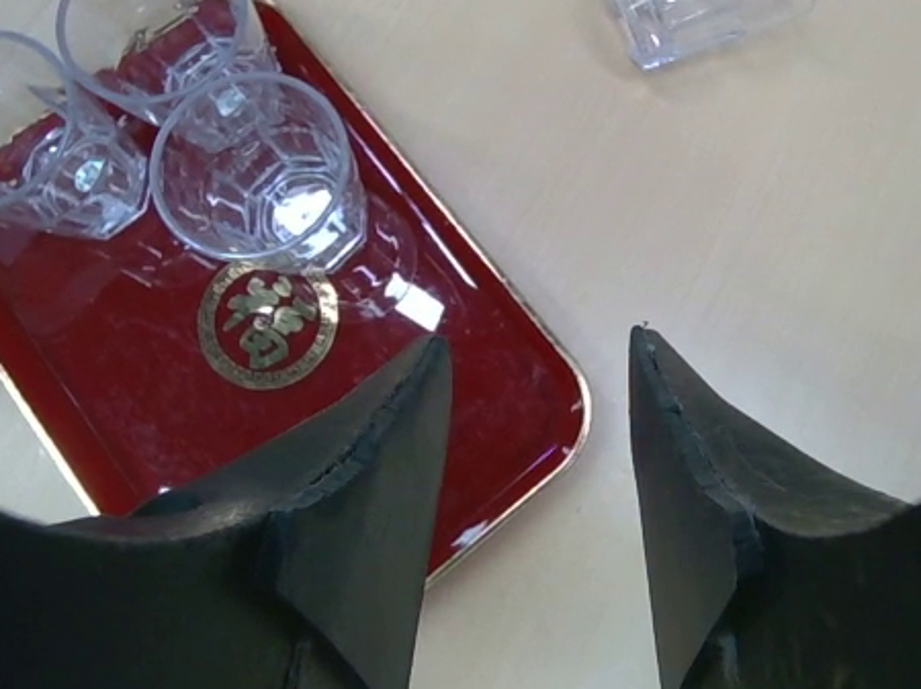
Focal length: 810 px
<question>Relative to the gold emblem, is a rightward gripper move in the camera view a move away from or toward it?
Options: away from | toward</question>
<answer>away from</answer>
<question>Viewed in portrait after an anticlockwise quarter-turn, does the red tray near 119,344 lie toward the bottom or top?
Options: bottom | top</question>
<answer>bottom</answer>
